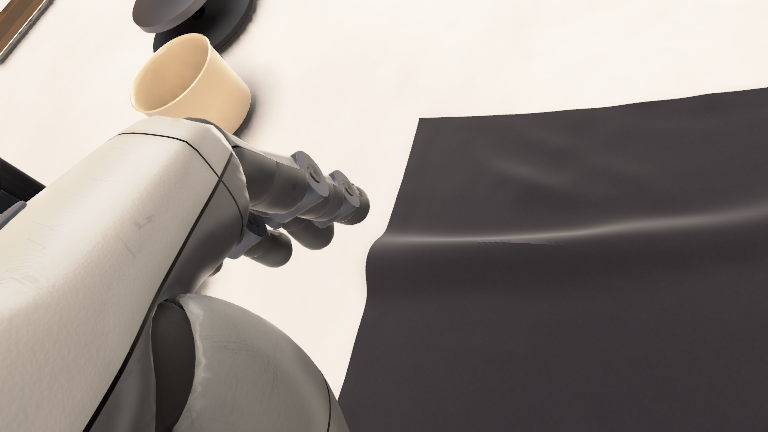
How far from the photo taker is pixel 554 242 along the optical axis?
411 mm

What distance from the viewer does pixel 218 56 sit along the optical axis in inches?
24.28

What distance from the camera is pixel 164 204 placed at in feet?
0.35

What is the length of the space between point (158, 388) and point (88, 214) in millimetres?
29

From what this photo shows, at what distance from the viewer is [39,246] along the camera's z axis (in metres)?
0.09

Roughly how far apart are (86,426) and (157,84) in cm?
63.3

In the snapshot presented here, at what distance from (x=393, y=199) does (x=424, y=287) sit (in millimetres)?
90

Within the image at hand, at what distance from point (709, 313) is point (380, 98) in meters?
0.33

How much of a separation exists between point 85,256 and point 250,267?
46.7 cm

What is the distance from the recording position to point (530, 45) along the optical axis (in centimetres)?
52.9

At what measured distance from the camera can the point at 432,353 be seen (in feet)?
1.41

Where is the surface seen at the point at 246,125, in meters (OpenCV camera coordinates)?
(-0.141, -0.093, 0.651)

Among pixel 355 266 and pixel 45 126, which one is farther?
pixel 45 126

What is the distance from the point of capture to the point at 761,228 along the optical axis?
1.199 feet

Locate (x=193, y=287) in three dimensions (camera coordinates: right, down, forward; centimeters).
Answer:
(-3.3, 1.2, 11.0)

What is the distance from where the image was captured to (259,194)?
6.22 inches

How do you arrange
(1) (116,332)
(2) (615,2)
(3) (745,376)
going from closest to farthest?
(1) (116,332)
(3) (745,376)
(2) (615,2)

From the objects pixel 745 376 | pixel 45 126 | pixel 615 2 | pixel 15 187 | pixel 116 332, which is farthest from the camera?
pixel 45 126

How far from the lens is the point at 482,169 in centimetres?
48.6

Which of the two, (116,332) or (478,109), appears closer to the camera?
(116,332)

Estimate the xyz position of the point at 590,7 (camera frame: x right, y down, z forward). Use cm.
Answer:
(16.9, -17.1, 52.0)

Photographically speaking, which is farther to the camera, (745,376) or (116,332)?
(745,376)

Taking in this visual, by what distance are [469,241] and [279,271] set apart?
0.17 metres
